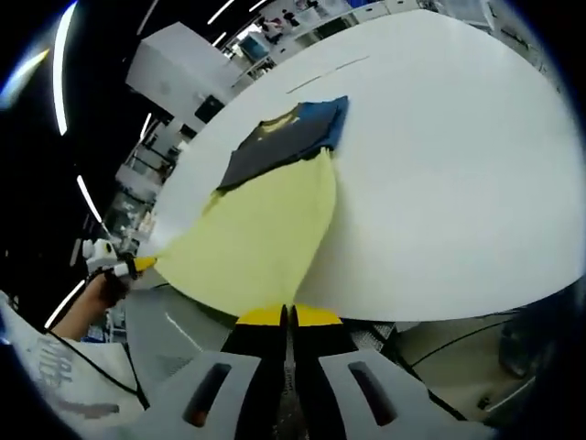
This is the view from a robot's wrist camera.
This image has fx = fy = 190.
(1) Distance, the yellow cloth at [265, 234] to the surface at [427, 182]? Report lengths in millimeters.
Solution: 193 millimetres
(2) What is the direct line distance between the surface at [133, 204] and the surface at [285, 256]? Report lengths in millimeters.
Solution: 7743 millimetres
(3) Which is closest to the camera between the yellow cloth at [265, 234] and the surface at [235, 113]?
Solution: the yellow cloth at [265, 234]
